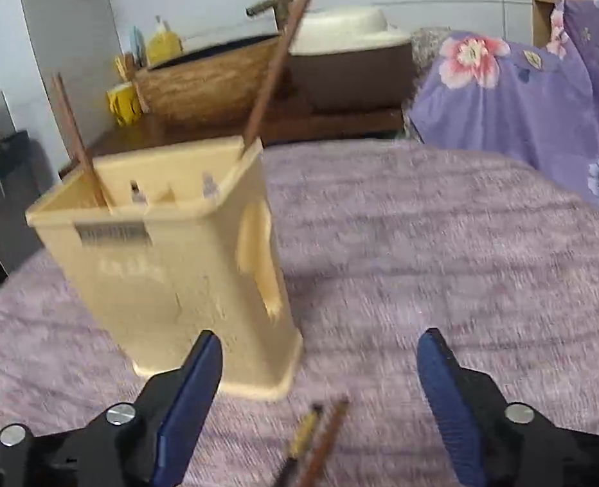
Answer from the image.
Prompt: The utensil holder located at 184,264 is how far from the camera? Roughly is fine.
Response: 184 millimeters

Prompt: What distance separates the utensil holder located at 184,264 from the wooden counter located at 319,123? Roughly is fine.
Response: 569 millimeters

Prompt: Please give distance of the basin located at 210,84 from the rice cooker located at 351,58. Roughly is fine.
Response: 284 millimeters

